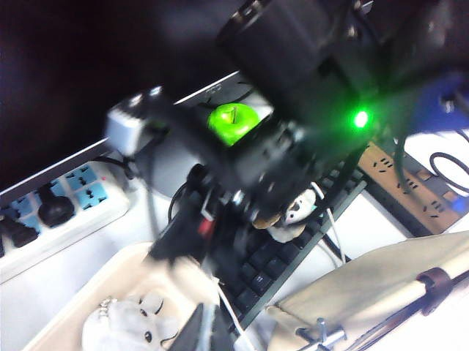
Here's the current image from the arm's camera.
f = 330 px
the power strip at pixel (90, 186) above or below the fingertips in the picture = above
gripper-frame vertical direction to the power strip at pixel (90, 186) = down
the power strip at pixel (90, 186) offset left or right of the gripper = 7.6 inches left
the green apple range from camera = 17.6 inches
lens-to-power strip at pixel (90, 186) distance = 17.4 inches
